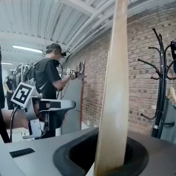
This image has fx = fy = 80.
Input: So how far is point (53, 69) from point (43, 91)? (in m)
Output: ~0.277 meters
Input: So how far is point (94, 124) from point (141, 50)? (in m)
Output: ~1.580 meters
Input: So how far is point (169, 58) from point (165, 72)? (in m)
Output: ~0.372 meters
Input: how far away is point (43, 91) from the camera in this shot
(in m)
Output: ~0.848 meters
